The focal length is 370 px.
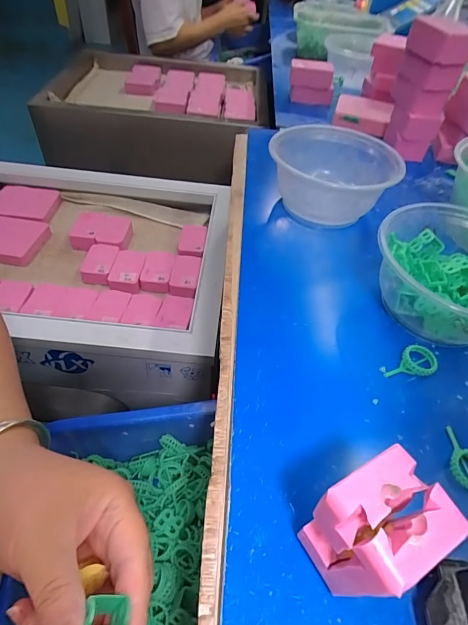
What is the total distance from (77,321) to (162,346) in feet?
0.388

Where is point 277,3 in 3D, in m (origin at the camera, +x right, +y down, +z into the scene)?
(0.137, -0.965, 1.161)

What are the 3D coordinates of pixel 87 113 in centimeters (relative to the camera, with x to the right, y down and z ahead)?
(-30.6, -41.6, 77.6)

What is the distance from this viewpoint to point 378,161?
407 millimetres

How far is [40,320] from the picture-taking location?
473 mm

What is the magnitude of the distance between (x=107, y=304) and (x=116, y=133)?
479mm

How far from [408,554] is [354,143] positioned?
399 mm

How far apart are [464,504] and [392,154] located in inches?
13.13

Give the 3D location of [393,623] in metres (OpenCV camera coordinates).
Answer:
(0.078, 0.151, 0.181)

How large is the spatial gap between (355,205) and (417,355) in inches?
6.67

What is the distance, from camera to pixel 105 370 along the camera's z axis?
50.2 centimetres

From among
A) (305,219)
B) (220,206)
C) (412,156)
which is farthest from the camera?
(220,206)

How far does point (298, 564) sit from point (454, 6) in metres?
0.904

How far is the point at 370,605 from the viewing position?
18.5 cm

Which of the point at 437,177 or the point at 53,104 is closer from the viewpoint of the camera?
the point at 437,177

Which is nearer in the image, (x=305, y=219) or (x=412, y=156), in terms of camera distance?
(x=305, y=219)

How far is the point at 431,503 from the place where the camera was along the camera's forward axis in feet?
0.493

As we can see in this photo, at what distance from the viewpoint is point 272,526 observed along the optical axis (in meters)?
0.204

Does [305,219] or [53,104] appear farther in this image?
[53,104]

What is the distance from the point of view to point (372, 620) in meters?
0.181

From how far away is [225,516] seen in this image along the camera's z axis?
0.205 metres

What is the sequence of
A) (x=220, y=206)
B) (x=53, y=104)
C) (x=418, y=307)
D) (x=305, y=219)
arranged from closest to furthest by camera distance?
1. (x=418, y=307)
2. (x=305, y=219)
3. (x=220, y=206)
4. (x=53, y=104)

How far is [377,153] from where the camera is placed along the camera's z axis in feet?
1.319
